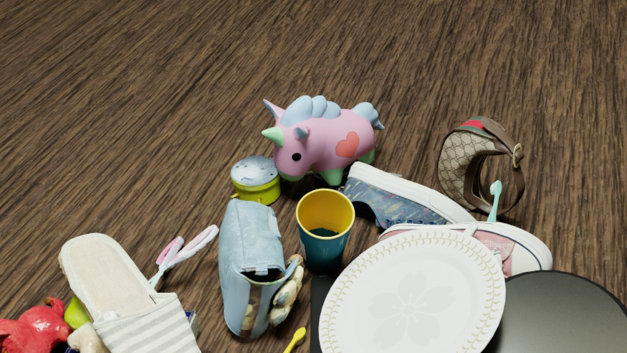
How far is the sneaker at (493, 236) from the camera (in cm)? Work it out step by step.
Edges: (395, 225), (552, 269)
Actual span across the view ~ 22.1 cm
Span in pixels = sqrt((552 - 395)**2 + (269 - 225)**2) = 163 px
Focal length ~ 660 px
Distance = focal length * actual span / span in pixels = 660 * 22.1 / 163 = 89.5 cm
